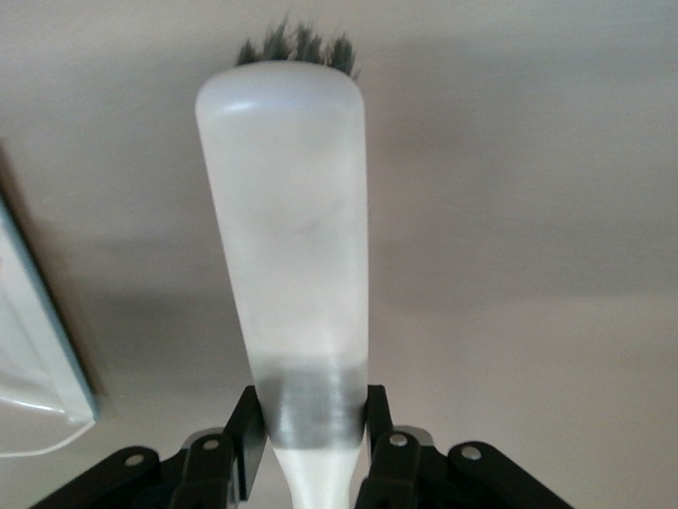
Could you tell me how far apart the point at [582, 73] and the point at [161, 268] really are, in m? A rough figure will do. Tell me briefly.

roughly 0.26 m

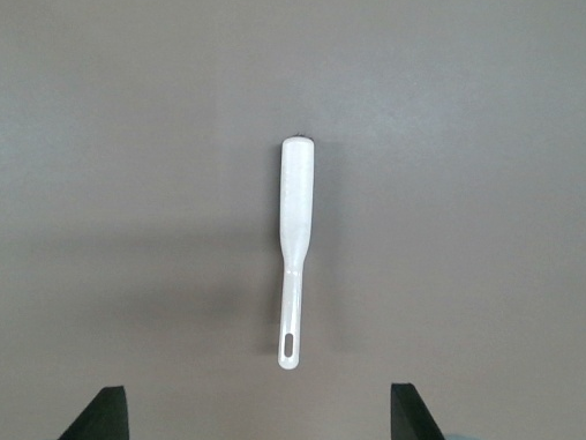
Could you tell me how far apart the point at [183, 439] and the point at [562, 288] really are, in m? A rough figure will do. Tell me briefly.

roughly 0.57 m

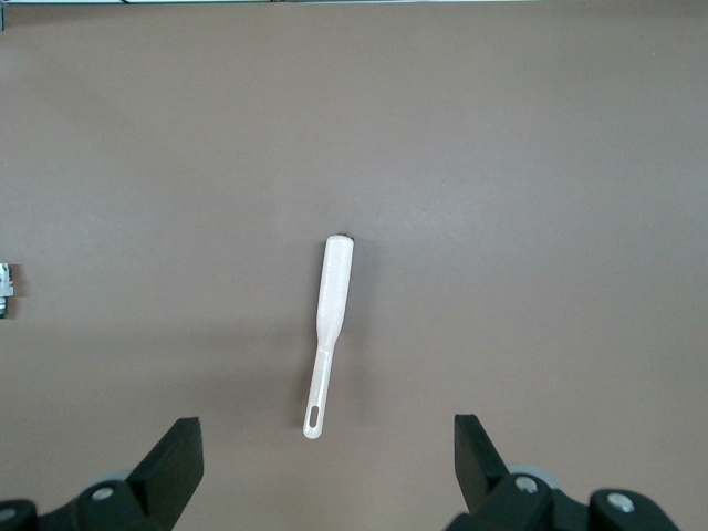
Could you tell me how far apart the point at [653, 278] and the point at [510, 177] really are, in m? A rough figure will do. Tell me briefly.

roughly 0.27 m

